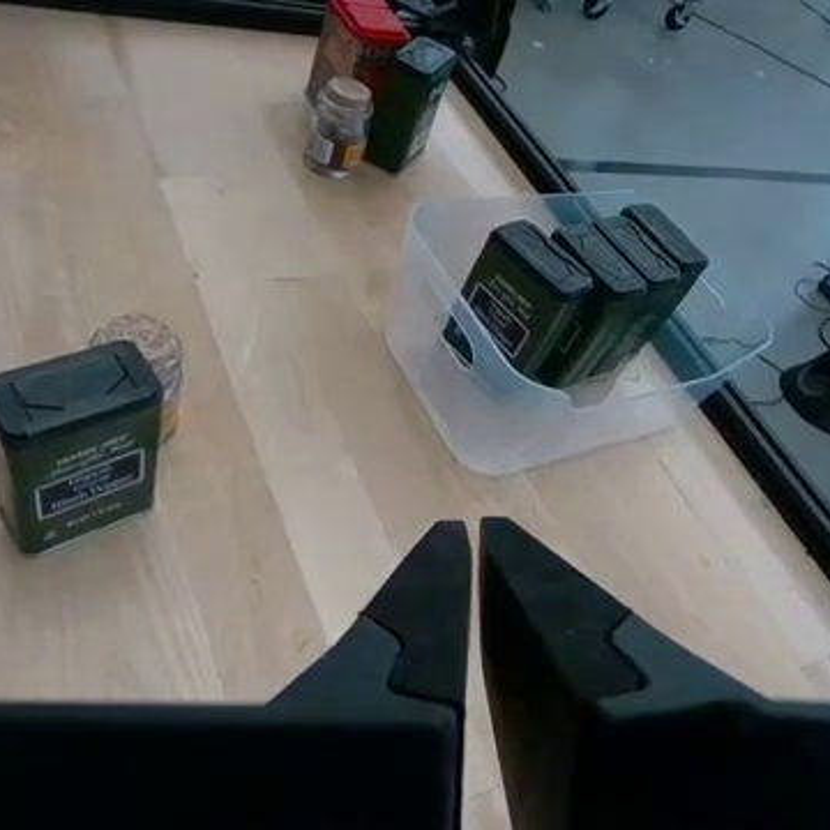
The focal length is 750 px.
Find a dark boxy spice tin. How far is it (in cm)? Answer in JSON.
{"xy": [68, 406], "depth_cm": 25.9}
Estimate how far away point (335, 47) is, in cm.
54.4
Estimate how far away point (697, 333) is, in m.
0.474
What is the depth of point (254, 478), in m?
0.361
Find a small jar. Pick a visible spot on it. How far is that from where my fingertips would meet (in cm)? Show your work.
Where the fingertips would meet: pixel (471, 545), depth ~ 10.9 cm
Small jar: pixel (344, 102), depth ~ 50.5 cm
Forward = object depth - fingertip depth = 50.5 - 10.9 = 39.6 cm
Right of the fingertips ~ -4.7 cm
Down from the fingertips ~ -23.2 cm
Total distance = sqrt(forward**2 + right**2 + down**2) = sqrt(39.6**2 + (-4.7)**2 + (-23.2)**2) = 46.1 cm
